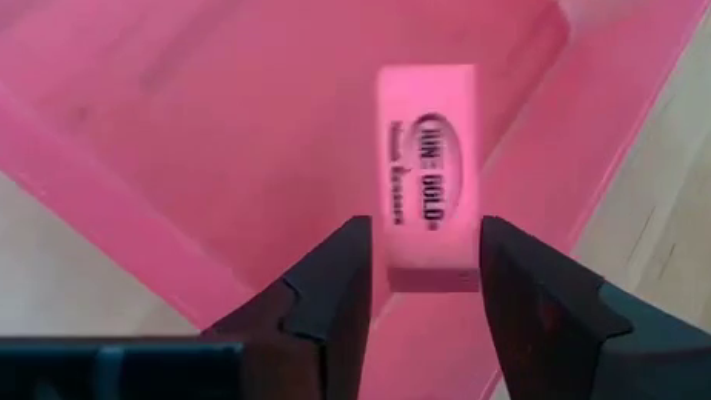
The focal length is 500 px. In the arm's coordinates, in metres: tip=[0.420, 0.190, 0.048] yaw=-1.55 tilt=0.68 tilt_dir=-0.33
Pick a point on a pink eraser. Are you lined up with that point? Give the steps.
Pink eraser: pixel (428, 188)
Spot straight below the gripper: (434, 242)
Error right in the image ≈ -0.006 m
Error up in the image ≈ 0.008 m
Image right, in the arm's axes = (cos(yaw), sin(yaw)) = (cos(-1.55), sin(-1.55)) = (0.021, -1.000)
Image up, in the arm's axes = (-sin(yaw), cos(yaw)) = (1.000, 0.021)
Move = error right × image right + error up × image up = -0.006 × (0.021, -1.000) + 0.008 × (1.000, 0.021) = (0.008, 0.006) m
New position = tip + move = (0.420, 0.190) + (0.008, 0.006) = (0.428, 0.196) m
Length of the move = √(0.008² + 0.006²) = 0.010 m
Lined up (within 0.02 m)? 0.010 < 0.02, so yes
